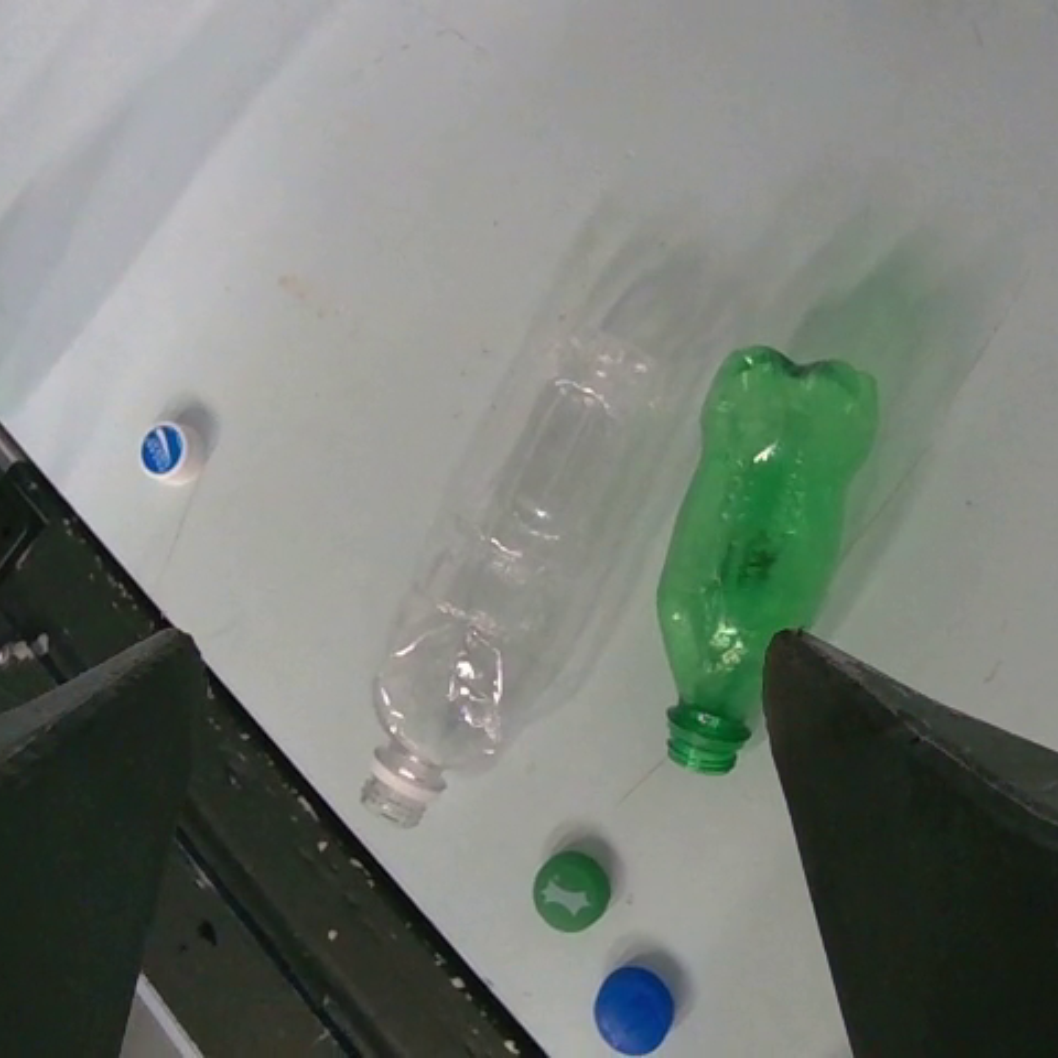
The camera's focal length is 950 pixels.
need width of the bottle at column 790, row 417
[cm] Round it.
6 cm
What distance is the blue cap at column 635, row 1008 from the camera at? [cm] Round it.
37 cm
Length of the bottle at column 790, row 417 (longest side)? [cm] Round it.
15 cm
